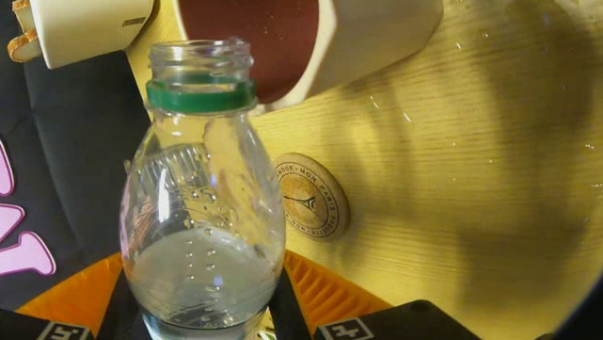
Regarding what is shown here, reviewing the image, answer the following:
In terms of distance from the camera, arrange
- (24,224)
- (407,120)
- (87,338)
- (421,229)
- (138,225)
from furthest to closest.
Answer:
1. (24,224)
2. (421,229)
3. (407,120)
4. (138,225)
5. (87,338)

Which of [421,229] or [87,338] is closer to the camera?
[87,338]

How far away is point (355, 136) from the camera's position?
0.680 feet

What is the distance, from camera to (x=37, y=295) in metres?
0.404

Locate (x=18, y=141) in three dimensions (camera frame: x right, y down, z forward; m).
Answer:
(-0.531, -0.043, 0.402)

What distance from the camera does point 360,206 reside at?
0.238m

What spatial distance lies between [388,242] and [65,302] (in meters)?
0.215

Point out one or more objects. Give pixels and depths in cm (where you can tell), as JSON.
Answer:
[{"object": "cream cup", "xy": [312, 3]}, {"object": "light wooden table", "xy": [491, 153]}, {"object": "clear plastic bottle", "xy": [202, 201]}, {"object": "small cream toaster", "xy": [87, 3], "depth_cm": 22.5}, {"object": "round wooden coaster", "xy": [312, 196], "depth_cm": 27.1}]

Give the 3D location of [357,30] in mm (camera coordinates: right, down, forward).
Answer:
(18, -42, 76)

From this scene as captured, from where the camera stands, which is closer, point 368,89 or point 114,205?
point 368,89

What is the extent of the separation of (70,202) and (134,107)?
10.25 inches

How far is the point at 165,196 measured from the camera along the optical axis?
3.17 inches

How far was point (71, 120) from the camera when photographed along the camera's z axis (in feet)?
1.536

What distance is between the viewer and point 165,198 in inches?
3.18

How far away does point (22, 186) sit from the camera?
0.406 metres

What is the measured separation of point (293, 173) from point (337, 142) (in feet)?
0.223

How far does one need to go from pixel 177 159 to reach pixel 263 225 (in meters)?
0.036

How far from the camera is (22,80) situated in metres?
0.403
